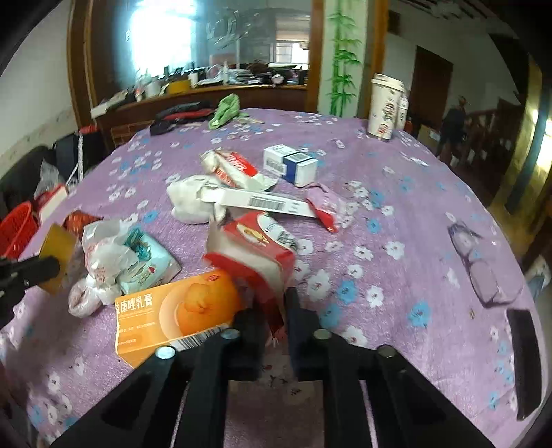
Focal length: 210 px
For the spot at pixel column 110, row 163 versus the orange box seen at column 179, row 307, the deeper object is the spot at pixel column 110, row 163.
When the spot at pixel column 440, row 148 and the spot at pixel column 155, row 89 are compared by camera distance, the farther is the spot at pixel column 440, row 148.
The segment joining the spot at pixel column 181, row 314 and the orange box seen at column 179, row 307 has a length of 0.6 cm.
